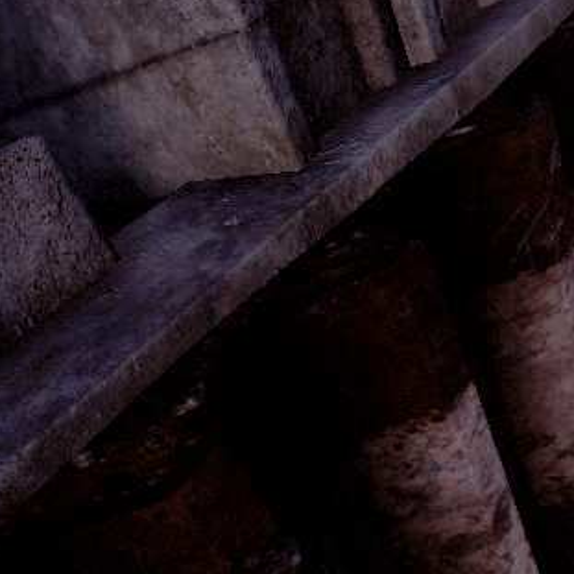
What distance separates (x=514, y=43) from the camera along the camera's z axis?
1667 millimetres

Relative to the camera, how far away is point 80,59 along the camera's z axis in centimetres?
166

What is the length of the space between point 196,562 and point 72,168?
164 centimetres

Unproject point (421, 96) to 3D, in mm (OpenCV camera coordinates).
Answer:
(339, -481, 1494)

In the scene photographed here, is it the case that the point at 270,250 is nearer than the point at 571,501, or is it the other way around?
the point at 270,250

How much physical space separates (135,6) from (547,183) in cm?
103

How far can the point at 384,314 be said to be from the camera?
1033mm

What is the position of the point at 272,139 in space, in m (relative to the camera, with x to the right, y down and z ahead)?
(-0.04, -0.35, 1.41)

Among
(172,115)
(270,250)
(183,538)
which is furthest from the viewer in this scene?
(172,115)

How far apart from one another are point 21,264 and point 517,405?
51.1 inches

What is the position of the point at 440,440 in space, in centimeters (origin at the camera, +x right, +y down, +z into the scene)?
(31, 31, 119)

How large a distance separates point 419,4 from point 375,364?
109 centimetres

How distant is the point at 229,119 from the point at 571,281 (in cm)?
92

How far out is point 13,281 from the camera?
1.26 m

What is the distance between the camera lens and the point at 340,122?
1.59 meters

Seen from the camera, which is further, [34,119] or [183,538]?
[34,119]

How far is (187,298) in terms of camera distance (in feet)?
3.63

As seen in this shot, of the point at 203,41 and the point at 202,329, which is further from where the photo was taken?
the point at 203,41

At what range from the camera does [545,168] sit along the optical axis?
50.7 inches

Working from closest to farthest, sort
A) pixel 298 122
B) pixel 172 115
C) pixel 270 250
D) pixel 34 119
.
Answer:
pixel 270 250
pixel 298 122
pixel 172 115
pixel 34 119

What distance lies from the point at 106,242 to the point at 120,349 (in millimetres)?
428

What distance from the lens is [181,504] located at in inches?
30.2

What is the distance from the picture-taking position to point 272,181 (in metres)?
1.43
